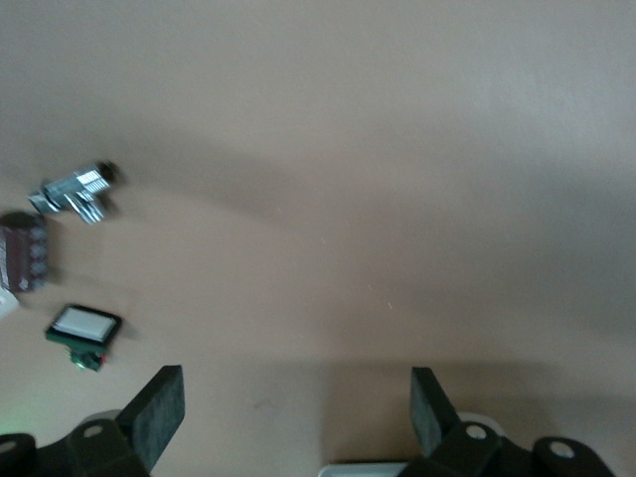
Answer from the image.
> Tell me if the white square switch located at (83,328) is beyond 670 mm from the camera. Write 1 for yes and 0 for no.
0
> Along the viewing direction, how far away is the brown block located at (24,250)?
293 mm
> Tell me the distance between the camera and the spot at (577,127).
266 mm
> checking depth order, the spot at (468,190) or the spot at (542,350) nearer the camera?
The spot at (468,190)
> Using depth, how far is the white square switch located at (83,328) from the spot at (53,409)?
156 mm
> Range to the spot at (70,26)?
245 mm
